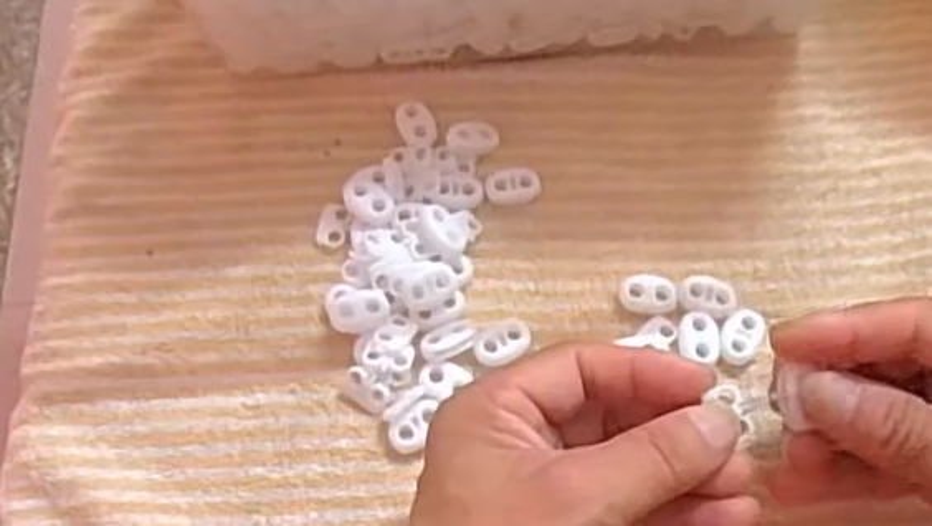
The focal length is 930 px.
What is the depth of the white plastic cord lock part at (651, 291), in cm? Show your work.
Edge pixels: (617, 294), (677, 294)
Real span ≈ 2.3 cm
Apparent span = 677 - 617 = 60 px
Depth = focal length · real span / apparent span = 930 · 2.3 / 60 = 35.6 cm
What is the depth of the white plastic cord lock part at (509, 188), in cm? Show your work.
Edge pixels: (484, 189), (541, 182)
Real span ≈ 2.3 cm
Apparent span = √((541 - 484)² + (189 - 182)²) = 57 px
Depth = focal length · real span / apparent span = 930 · 2.3 / 57 = 37.5 cm
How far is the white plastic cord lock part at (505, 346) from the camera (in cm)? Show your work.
Edge pixels: (474, 343), (531, 343)
Real span ≈ 2.2 cm
Apparent span = 531 - 474 = 57 px
Depth = focal length · real span / apparent span = 930 · 2.2 / 57 = 35.9 cm
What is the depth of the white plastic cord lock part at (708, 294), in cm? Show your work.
Edge pixels: (679, 287), (737, 304)
Real span ≈ 2.4 cm
Apparent span = √((737 - 679)² + (304 - 287)²) = 60 px
Depth = focal length · real span / apparent span = 930 · 2.4 / 60 = 37.2 cm
